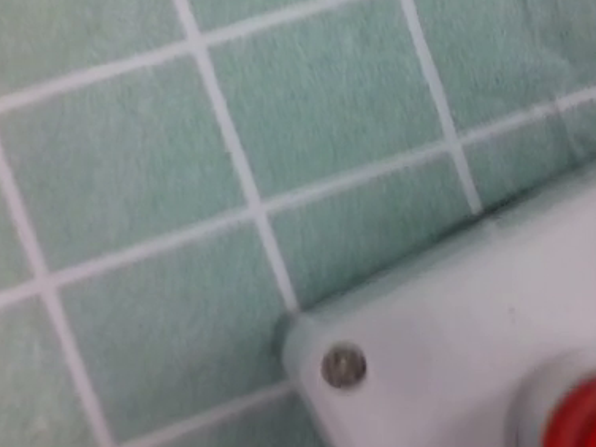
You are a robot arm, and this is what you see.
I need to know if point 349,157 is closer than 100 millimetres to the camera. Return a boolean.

False

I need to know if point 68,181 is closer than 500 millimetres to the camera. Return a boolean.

True

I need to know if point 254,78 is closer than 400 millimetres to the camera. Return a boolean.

True

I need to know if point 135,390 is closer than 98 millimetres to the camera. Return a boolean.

False

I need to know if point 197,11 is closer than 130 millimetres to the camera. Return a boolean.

False

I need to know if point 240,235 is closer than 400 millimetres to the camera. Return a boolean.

True

